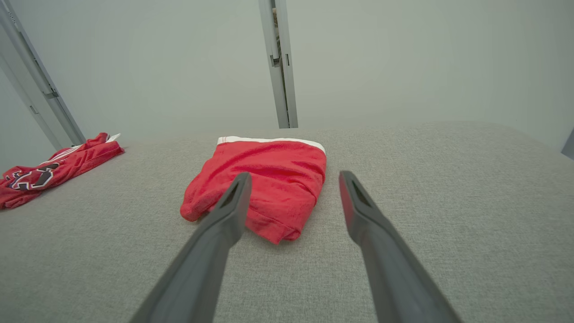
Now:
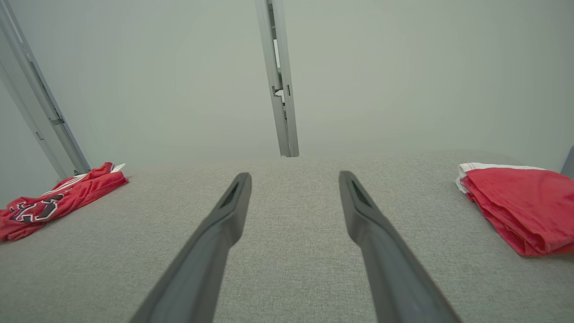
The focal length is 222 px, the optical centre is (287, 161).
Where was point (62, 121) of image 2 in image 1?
[56, 95]
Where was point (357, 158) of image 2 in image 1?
[357, 128]
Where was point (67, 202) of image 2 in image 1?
[63, 170]
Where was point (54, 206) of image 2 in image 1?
[50, 174]
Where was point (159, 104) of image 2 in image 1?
[154, 75]
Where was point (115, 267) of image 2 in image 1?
[112, 230]
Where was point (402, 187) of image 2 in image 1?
[401, 154]
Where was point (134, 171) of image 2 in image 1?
[129, 143]
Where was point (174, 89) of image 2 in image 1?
[169, 59]
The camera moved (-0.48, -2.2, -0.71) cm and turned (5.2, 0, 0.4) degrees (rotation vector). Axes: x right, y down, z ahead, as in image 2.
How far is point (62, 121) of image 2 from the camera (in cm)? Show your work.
In image 1: (56, 95)
Lens distortion: too large to triangulate
Estimated depth ≈ 97.4 cm
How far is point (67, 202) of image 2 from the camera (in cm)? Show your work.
In image 1: (63, 170)
Lens distortion: too large to triangulate
Estimated depth ≈ 42.5 cm
